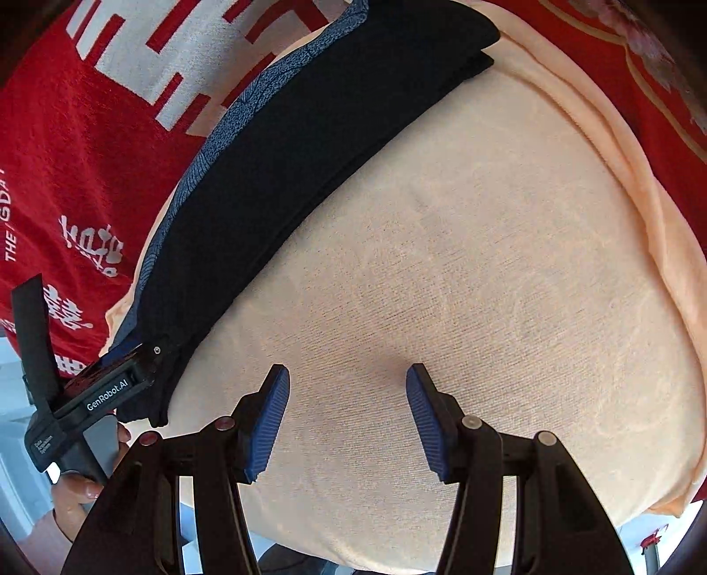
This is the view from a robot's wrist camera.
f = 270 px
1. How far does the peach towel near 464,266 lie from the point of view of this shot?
121mm.
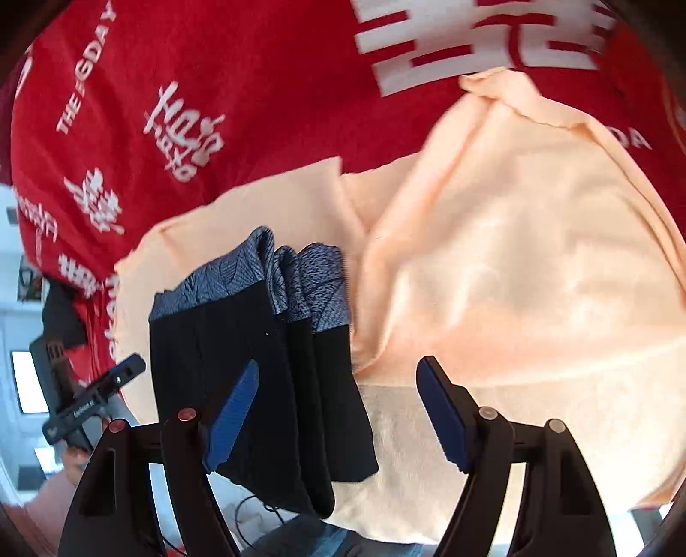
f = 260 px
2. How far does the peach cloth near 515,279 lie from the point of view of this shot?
150mm.
